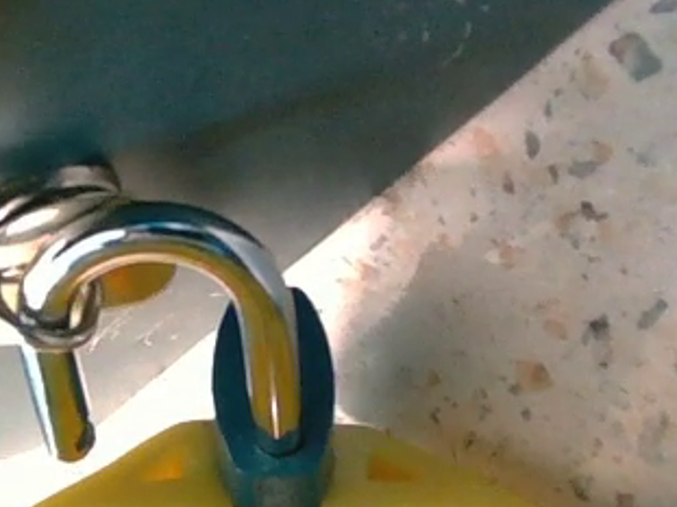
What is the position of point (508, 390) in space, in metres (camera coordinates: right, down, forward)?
(0.017, 0.014, 0.090)

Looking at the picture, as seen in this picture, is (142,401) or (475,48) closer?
(475,48)

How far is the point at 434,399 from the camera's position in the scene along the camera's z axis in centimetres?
9.6

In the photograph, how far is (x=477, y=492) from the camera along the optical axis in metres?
0.079

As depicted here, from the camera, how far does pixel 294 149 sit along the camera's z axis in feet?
0.249

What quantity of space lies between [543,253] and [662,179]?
14 mm

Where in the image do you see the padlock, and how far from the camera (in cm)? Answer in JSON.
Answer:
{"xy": [268, 381], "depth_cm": 7.1}

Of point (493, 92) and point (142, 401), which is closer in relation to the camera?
point (493, 92)

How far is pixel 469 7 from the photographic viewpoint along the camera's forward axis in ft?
0.215

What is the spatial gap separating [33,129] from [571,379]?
5.6 cm

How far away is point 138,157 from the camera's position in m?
0.065

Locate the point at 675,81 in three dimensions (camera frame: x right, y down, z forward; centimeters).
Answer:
(2.9, -1.5, 7.4)

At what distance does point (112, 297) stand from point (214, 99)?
21 millimetres

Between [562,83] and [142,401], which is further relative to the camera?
[142,401]

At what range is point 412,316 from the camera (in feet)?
0.316

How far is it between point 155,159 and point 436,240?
3.7 cm

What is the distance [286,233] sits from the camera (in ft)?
0.313

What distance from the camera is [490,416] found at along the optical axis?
92 millimetres

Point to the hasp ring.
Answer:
(33, 283)
